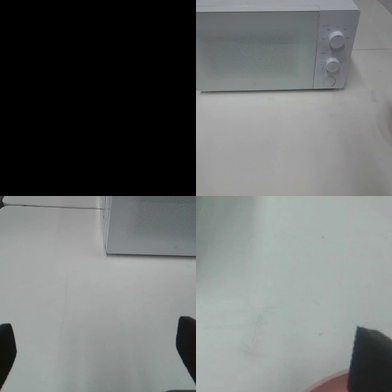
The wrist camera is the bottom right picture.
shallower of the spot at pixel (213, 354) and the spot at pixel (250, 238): spot at pixel (213, 354)
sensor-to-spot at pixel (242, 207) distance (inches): 15.5
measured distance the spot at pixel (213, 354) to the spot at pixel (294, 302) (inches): 2.7
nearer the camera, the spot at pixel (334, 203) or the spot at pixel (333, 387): spot at pixel (333, 387)
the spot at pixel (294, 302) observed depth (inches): 13.5
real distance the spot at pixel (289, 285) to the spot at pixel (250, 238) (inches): 2.0
